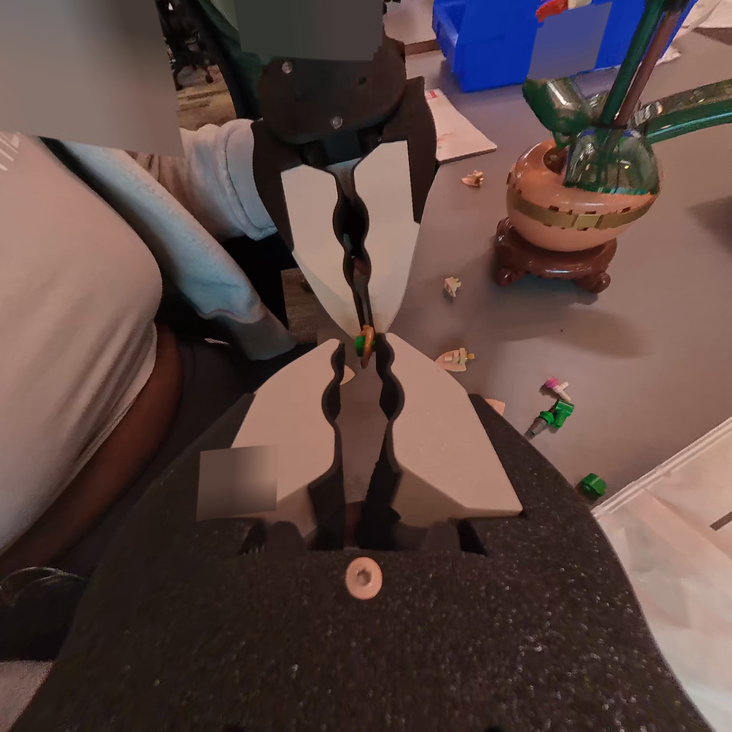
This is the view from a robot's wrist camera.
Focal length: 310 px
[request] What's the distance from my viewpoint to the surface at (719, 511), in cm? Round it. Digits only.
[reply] 12
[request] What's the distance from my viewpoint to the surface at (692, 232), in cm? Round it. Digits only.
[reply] 24
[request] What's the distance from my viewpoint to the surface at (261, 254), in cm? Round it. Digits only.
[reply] 35
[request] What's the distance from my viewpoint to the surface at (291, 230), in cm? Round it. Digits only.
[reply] 15
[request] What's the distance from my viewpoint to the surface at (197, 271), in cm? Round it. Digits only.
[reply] 28
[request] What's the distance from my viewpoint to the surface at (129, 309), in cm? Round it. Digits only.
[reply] 20
